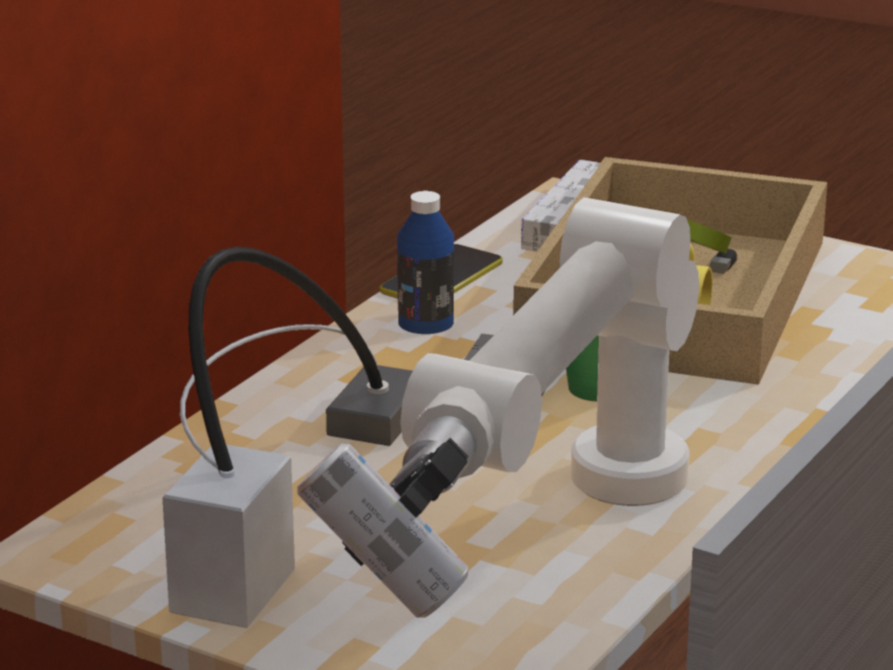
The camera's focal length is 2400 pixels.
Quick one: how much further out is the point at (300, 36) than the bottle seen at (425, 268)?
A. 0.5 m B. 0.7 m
A. 0.5 m
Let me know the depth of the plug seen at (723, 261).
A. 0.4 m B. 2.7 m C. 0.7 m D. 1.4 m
B. 2.7 m
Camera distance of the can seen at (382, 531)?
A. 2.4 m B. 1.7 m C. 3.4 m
B. 1.7 m
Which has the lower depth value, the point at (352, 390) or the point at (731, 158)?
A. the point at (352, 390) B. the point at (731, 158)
A. the point at (352, 390)
